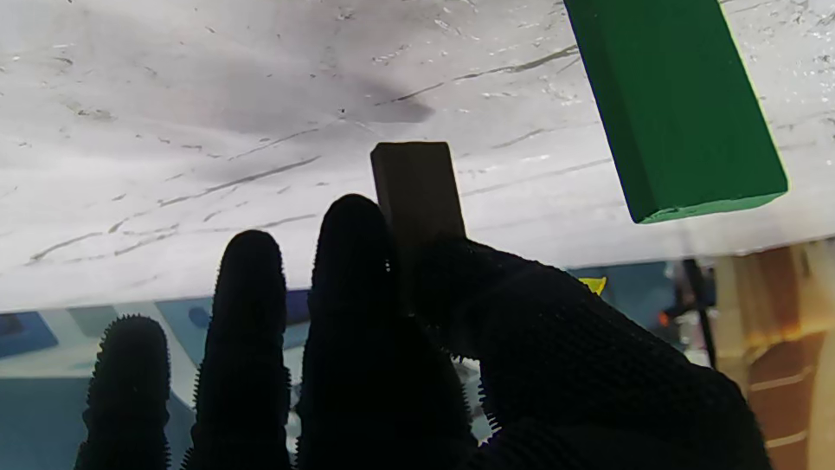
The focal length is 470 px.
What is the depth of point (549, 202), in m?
0.232
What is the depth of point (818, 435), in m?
1.072
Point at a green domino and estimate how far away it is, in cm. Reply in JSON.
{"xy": [691, 144], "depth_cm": 6.9}
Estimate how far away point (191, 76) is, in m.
0.092
